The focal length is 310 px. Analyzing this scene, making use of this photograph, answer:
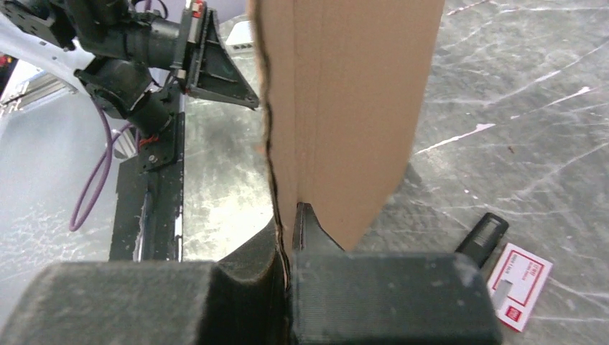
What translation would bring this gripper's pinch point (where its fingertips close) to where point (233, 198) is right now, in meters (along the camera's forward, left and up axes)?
(0.290, 0.102, -0.020)

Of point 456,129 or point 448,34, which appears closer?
point 456,129

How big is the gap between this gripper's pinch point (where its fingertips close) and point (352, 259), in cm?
11.6

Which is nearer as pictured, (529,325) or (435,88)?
(529,325)

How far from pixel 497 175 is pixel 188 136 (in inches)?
18.38

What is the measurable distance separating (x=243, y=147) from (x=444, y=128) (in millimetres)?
288

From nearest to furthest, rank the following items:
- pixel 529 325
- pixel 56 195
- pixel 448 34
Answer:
pixel 529 325 → pixel 448 34 → pixel 56 195

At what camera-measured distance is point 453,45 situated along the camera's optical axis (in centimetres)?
46.1

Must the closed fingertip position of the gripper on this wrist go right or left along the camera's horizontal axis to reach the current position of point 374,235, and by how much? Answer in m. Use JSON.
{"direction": "right", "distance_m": 0.078}

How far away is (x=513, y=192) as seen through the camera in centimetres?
33.0

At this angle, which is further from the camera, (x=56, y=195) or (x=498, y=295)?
(x=56, y=195)

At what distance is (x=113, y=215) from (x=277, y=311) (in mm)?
526

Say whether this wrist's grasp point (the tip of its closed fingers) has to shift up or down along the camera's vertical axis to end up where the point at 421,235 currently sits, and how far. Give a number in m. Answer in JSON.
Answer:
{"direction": "down", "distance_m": 0.051}

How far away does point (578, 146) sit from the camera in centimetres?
33.4

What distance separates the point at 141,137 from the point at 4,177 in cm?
35.5

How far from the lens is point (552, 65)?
39.4 cm

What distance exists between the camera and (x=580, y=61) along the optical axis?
0.386m

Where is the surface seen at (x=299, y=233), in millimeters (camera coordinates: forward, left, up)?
(102, 4, -20)

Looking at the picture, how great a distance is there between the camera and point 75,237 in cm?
49.0

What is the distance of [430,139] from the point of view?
39.3 centimetres

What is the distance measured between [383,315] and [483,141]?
1.304 ft

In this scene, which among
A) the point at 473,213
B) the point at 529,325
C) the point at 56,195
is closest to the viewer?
the point at 529,325

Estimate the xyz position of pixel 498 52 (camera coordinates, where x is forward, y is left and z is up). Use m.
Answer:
(0.430, -0.263, 0.164)

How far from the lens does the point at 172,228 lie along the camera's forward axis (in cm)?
44.3

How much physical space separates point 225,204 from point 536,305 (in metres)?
0.367

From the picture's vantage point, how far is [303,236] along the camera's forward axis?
0.321 ft

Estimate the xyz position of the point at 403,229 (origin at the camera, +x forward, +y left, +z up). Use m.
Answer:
(0.345, -0.103, -0.065)
